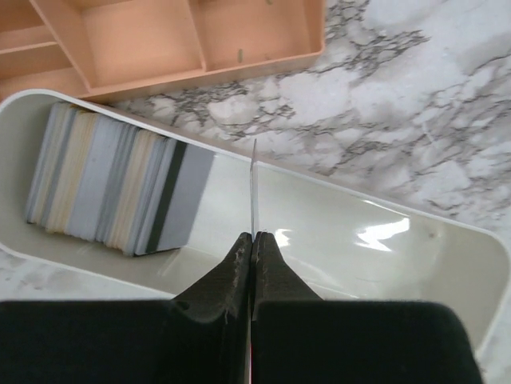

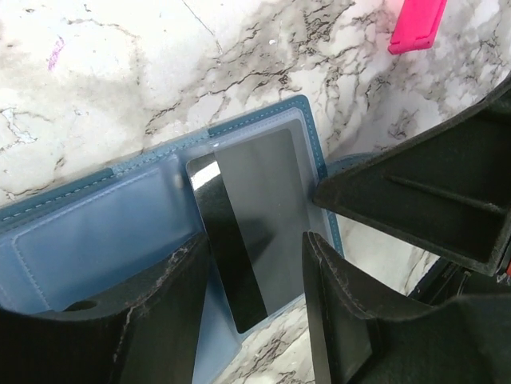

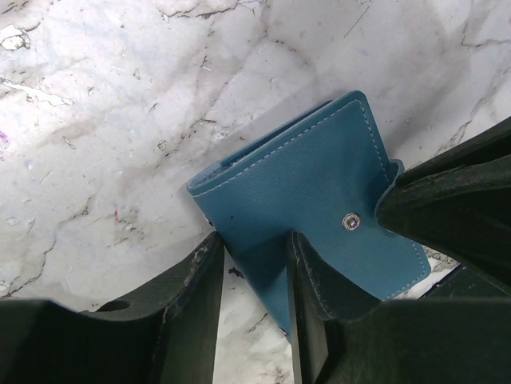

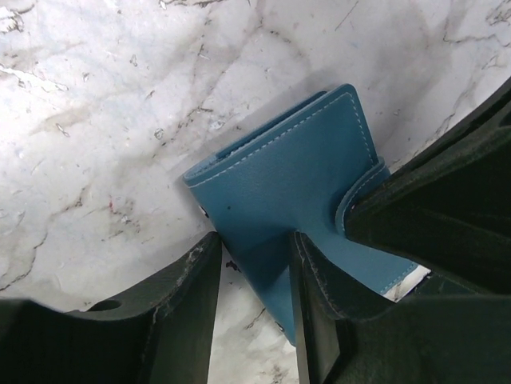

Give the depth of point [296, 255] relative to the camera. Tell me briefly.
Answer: About 12.3 centimeters from the camera.
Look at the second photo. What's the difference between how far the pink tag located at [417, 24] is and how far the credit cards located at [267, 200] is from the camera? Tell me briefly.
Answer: About 2.6 centimeters further away.
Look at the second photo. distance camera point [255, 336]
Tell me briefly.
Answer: Somewhere near 18.1 centimeters.
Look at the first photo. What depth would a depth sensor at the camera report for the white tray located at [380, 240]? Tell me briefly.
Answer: Close to 29.3 centimeters.
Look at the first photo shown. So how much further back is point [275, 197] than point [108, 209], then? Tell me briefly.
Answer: Approximately 4.8 centimeters.
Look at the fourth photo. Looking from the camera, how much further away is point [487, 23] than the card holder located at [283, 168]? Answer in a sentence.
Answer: I'd say 4.1 centimeters.
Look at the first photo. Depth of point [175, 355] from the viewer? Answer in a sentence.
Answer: It's roughly 3.5 centimeters from the lens.
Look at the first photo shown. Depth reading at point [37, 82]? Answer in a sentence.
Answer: It's 27.0 centimeters away.
